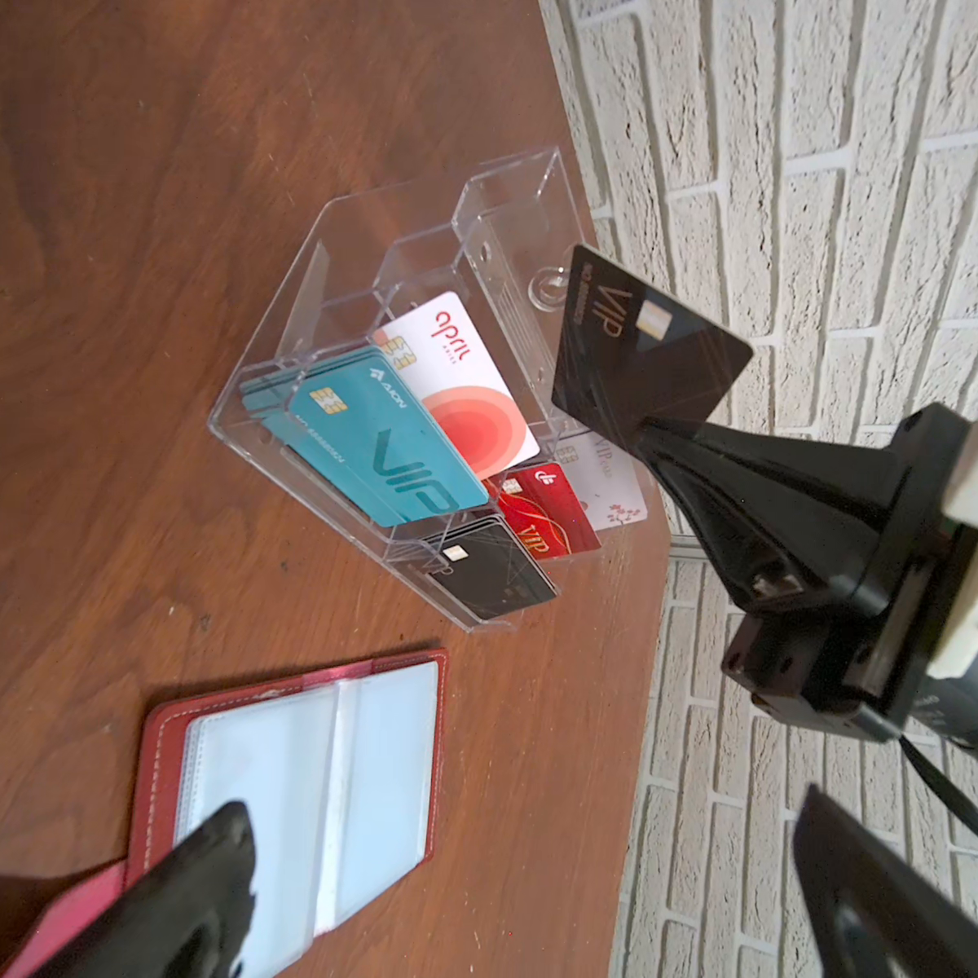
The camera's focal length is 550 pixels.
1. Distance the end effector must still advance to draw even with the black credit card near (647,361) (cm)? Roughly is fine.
11 cm
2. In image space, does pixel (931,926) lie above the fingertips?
no
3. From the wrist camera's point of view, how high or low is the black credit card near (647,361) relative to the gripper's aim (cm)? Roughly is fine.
5 cm up
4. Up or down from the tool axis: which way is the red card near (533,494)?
down
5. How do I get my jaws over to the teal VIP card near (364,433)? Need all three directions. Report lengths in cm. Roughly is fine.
5 cm to the left, then 3 cm up, then 11 cm forward
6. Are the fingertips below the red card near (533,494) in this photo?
yes
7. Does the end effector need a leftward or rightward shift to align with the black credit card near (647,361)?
right
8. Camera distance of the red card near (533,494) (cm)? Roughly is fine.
27 cm
